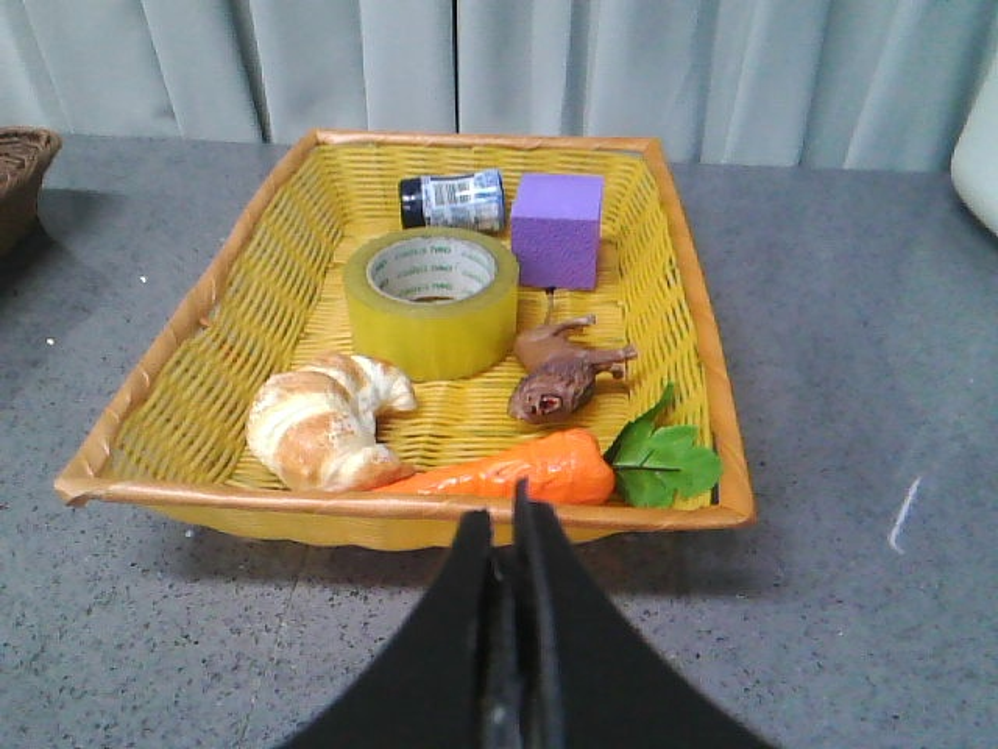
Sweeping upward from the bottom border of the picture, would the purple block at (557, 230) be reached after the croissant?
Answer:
Yes
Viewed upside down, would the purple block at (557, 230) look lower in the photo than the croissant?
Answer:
Yes
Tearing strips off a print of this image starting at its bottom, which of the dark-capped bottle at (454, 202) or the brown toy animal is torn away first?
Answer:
The brown toy animal
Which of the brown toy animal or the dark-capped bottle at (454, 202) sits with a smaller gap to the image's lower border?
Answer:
The brown toy animal
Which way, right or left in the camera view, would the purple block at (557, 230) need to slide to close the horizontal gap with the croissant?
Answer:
Left
